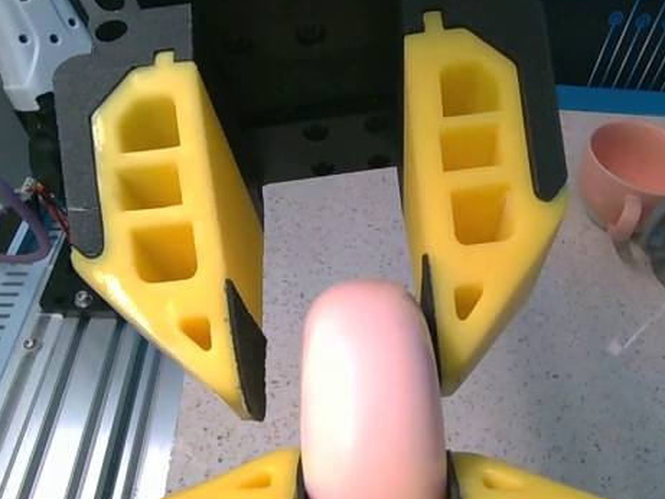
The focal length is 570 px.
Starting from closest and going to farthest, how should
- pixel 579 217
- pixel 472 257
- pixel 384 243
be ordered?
1. pixel 472 257
2. pixel 384 243
3. pixel 579 217

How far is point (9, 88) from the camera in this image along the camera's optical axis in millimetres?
398

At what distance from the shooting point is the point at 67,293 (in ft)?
1.548

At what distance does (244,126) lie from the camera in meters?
0.145

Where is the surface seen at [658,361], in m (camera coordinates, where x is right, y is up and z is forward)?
(0.280, -0.096, 0.462)

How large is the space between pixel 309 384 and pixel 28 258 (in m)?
0.472

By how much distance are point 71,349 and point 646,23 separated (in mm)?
769

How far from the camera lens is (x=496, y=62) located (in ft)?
0.332

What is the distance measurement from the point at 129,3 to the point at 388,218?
457 mm

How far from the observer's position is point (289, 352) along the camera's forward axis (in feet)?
1.489

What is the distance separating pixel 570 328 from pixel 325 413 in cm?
46.1

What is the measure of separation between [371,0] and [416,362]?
81mm

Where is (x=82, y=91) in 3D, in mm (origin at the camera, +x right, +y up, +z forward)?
(-45, 28, 106)

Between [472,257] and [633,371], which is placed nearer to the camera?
[472,257]

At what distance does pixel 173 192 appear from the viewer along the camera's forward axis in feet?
0.345

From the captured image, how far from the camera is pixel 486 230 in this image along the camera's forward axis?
0.341 feet

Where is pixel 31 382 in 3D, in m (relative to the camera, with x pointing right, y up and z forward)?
(-0.223, -0.099, 0.427)

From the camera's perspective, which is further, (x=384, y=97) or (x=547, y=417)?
(x=547, y=417)

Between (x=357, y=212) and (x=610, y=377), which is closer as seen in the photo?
(x=610, y=377)

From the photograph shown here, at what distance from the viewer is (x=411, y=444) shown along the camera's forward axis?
0.238 ft

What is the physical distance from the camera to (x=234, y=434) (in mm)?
404

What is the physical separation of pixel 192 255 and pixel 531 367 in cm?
41.0

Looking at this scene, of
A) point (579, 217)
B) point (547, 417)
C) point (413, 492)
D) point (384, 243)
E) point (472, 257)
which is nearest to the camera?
point (413, 492)
